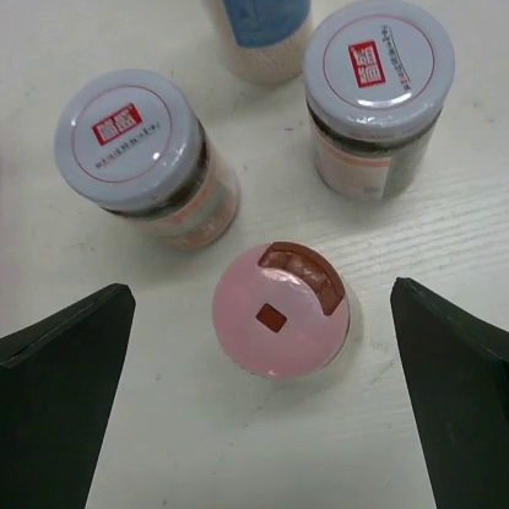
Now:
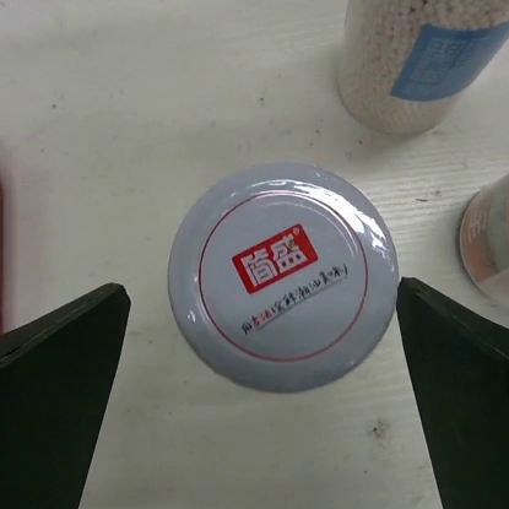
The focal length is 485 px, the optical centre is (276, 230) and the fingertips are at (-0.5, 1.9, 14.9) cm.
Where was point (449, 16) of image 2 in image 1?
out of view
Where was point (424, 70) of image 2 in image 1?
[242, 19]
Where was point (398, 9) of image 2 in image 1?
out of view
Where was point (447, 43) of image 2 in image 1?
out of view
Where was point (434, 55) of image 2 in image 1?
[239, 5]
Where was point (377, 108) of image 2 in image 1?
[241, 63]
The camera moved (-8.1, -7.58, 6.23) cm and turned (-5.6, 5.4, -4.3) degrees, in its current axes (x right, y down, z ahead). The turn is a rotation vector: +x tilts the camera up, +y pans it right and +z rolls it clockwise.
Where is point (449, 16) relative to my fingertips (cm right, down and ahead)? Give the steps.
Same point in image 1: out of view, so can't triangulate
Estimated depth ≈ 13.5 cm
Right of the camera = (x - centre x) × depth / focal length = (449 - 276) × 13.5 / 485 = 4.8 cm
Down from the camera = (y - centre y) × depth / focal length = (16 - 230) × 13.5 / 485 = -6.0 cm
Offset = (right, down, depth) - fingertips = (4.8, -6.0, 13.5) - (-0.5, 1.9, 14.9) = (5.3, -7.9, -1.4) cm
Between the fingers? no
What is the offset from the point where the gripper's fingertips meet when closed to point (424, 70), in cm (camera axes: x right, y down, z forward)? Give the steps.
Same point in image 1: (242, 19)
Lens distortion: small
Without the rotation = (242, 19) rotated by (5.6, -5.4, 4.3) degrees = (212, -46)
Shift in x = 212 - 424 = -212 px
Pixels from centre = 212 - 276 = -64 px
Depth = (focal length × move right - pixels from centre × move ahead) / shift = (485 × (-8.1) - (-64) × 6.23) / (-212) = (-3928.5 - (-398.72)) / (-212) = -3529.78 / (-212) = 16.6 cm
Right of the camera = (x - centre x) × depth / focal length = (424 - 276) × 16.6 / 485 = 5.1 cm
Down from the camera = (y - centre y) × depth / focal length = (70 - 230) × 16.6 / 485 = -5.5 cm
Offset = (right, down, depth) - fingertips = (5.1, -5.5, 16.6) - (-0.5, 1.9, 14.9) = (5.6, -7.4, 1.7) cm
Between the fingers? no
